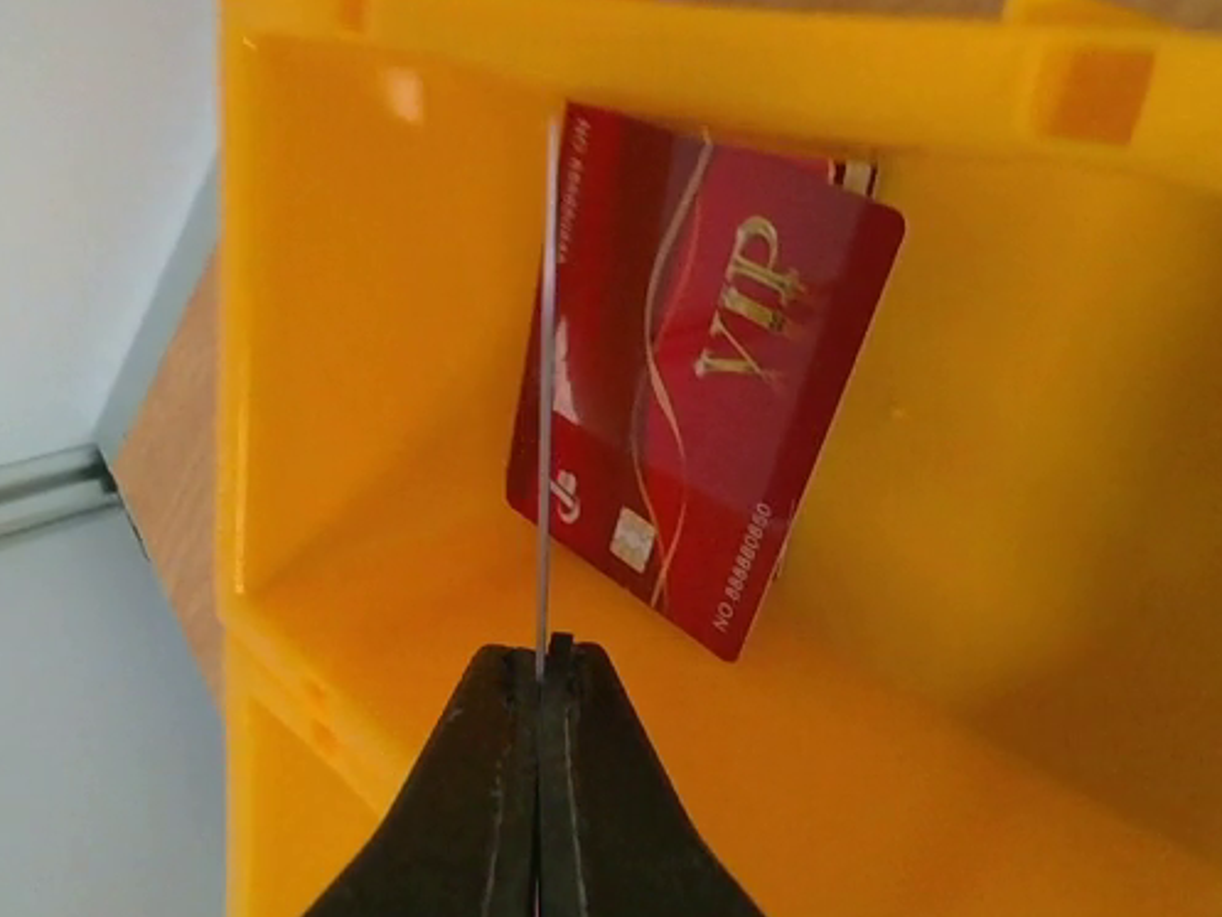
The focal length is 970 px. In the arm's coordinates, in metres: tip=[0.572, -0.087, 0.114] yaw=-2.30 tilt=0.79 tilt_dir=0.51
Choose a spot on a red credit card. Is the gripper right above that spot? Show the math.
Red credit card: pixel (724, 274)
Spot straight below the gripper: (921, 477)
Offset right in the picture ≈ -0.028 m
Offset up in the picture ≈ 0.033 m
Picture right, in the arm's axes = (cos(yaw), sin(yaw)) = (cos(-2.30), sin(-2.30)) = (-0.666, -0.746)
Picture up, in the arm's axes = (-sin(yaw), cos(yaw)) = (0.746, -0.666)
Move = offset right * picture right + offset up * picture up = -0.028 * (-0.666, -0.746) + 0.033 * (0.746, -0.666) = (0.043, -0.001) m
Goal = tip + move = (0.572, -0.087) + (0.043, -0.001) = (0.615, -0.088) m
Length of the move = sqrt(0.043^2 + (-0.001)^2) = 0.043 m
Lined up (within 0.02 m)? 0.043 >= 0.02, so no
